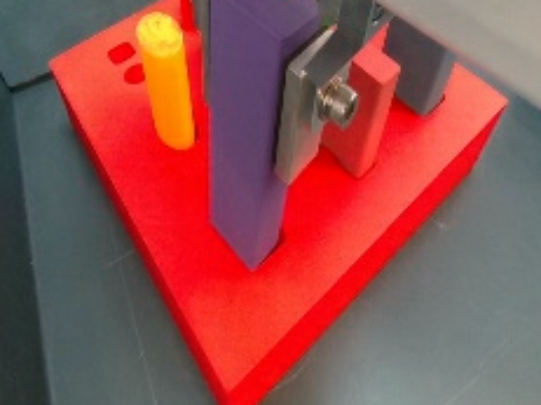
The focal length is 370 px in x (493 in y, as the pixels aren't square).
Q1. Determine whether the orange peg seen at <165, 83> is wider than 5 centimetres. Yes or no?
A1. no

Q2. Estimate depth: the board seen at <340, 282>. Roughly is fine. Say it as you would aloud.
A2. nineteen centimetres

